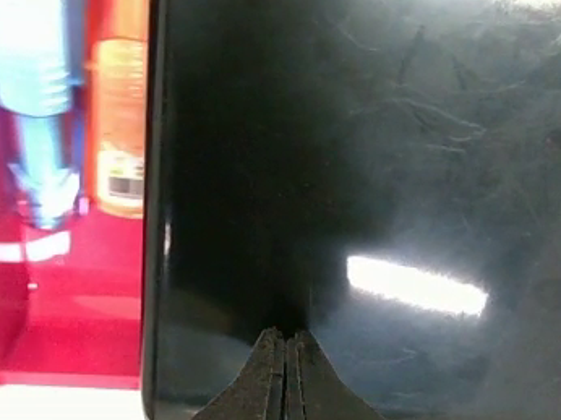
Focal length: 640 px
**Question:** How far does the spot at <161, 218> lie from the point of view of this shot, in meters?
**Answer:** About 0.136 meters.

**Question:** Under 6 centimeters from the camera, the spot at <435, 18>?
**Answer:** No

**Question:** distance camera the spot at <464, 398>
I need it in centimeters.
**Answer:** Looks like 16.0 centimeters.

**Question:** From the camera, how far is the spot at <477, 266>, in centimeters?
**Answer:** Maybe 14.3 centimeters.

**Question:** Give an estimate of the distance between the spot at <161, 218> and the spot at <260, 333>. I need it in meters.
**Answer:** About 0.036 meters, straight-line.

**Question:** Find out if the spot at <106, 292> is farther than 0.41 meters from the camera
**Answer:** No

